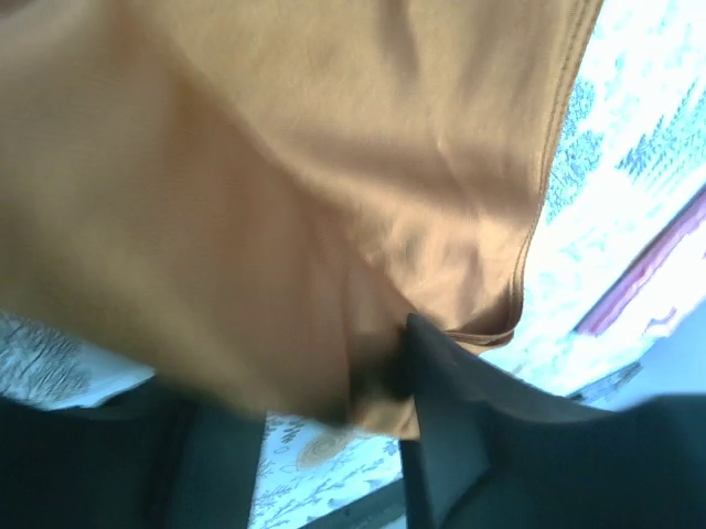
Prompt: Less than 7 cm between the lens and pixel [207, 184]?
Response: no

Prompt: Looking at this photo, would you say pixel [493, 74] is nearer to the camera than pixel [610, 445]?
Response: no

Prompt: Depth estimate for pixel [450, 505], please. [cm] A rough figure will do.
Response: 8 cm

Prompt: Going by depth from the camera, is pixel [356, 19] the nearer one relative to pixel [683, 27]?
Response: yes

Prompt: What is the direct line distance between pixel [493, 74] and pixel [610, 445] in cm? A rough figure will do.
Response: 12 cm

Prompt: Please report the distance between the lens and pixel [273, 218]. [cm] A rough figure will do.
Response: 11 cm

